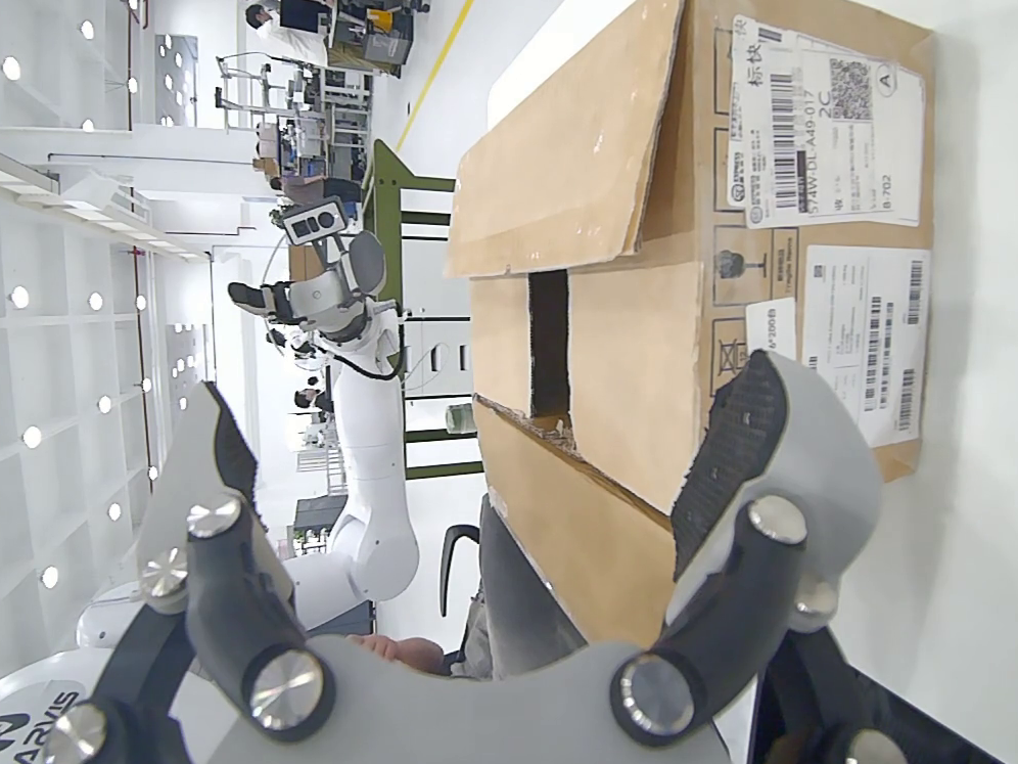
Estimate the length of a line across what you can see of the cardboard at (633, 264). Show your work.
Actual span ≈ 35.4 cm
Edges: (496, 403), (882, 14)
Apparent span = √((882 - 496)² + (403 - 14)²) = 548 px
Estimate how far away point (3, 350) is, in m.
4.73
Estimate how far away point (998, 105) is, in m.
0.20
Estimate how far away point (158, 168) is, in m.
5.30
